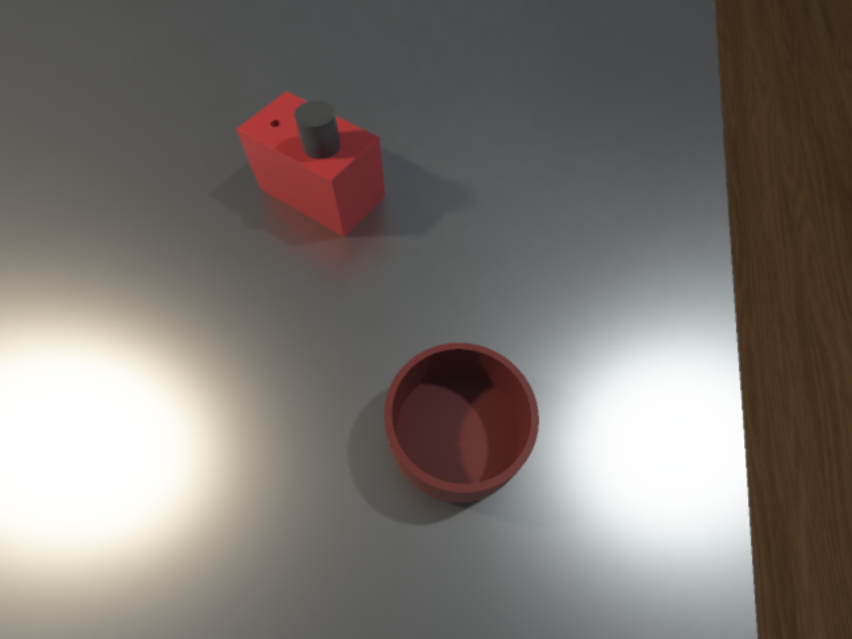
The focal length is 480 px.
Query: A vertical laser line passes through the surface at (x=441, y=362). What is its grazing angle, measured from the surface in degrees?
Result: 1°
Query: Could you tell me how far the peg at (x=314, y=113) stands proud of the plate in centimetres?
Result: 2.4 centimeters
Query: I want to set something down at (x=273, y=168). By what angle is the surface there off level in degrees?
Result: 90°
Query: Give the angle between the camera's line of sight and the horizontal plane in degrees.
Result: 60°
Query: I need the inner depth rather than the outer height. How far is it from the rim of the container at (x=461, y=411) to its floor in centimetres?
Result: 3.1 centimeters
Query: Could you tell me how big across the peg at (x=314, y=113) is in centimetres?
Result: 2.4 centimeters
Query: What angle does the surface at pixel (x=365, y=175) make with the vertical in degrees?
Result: 0°
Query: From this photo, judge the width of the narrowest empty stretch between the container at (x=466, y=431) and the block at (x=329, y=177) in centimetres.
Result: 11.8 centimeters
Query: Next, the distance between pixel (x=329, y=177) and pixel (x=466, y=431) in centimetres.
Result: 17.0 centimeters
